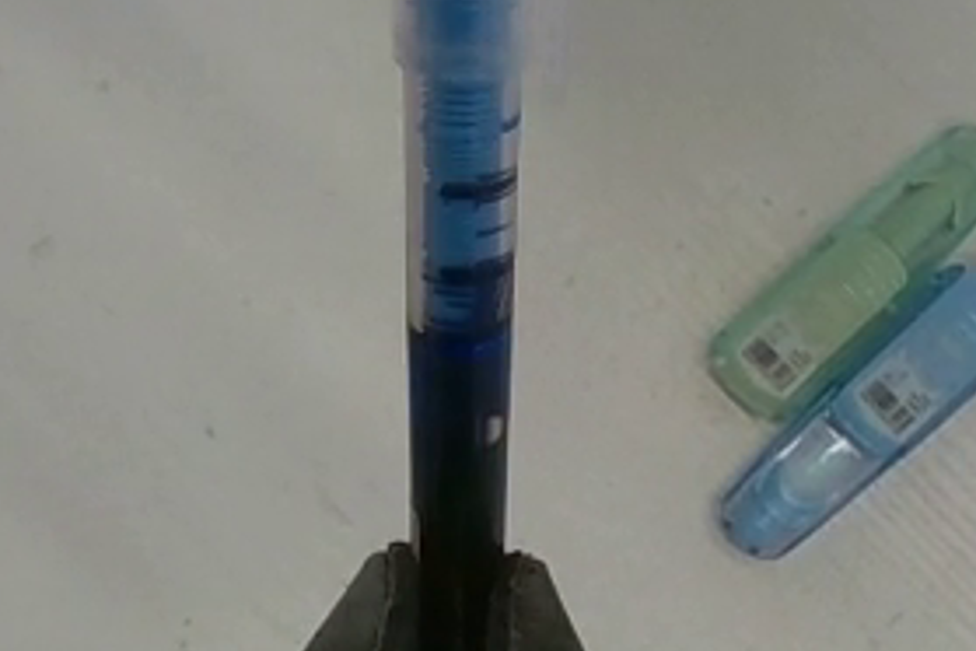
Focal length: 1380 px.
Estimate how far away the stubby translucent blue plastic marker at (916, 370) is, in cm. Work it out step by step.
Actual span ≈ 2.3 cm
Edge pixels: (887, 341), (956, 410)
Apparent span = √((956 - 887)² + (410 - 341)²) = 98 px
Depth = focal length × actual span / apparent span = 1380 × 2.3 / 98 = 32.4 cm
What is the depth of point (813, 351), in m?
0.322
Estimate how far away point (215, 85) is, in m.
0.353
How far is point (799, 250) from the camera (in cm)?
33.5
